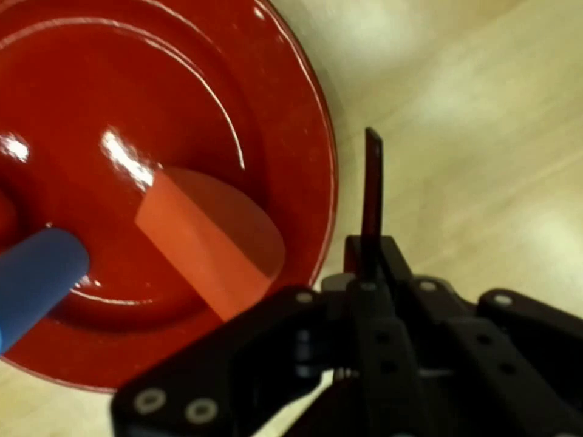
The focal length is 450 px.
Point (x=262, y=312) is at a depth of 4.4 inches.
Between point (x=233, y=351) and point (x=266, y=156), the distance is 6.1 inches.
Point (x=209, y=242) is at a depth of 8.1 inches.
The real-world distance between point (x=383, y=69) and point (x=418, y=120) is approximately 1.2 inches.
